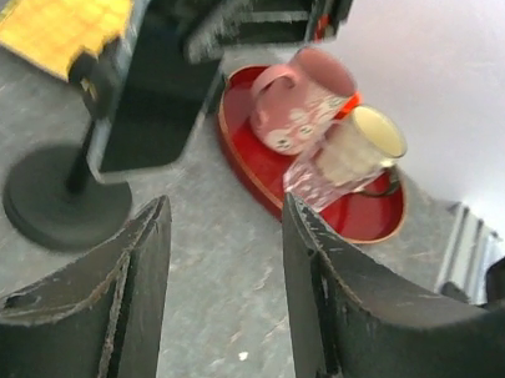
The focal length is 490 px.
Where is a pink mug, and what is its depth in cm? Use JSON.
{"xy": [301, 94], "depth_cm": 57.4}
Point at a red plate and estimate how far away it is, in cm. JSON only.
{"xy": [364, 218], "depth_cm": 64.3}
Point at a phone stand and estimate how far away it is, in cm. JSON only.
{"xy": [56, 205], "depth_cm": 42.0}
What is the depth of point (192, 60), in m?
0.300
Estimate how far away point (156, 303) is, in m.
0.117
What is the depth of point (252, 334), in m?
0.451
